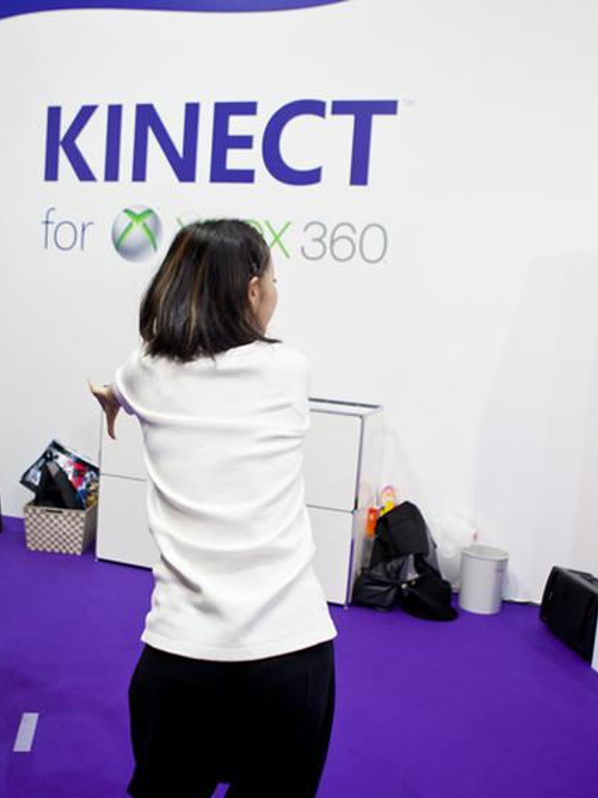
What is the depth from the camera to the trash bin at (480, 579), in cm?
388.5
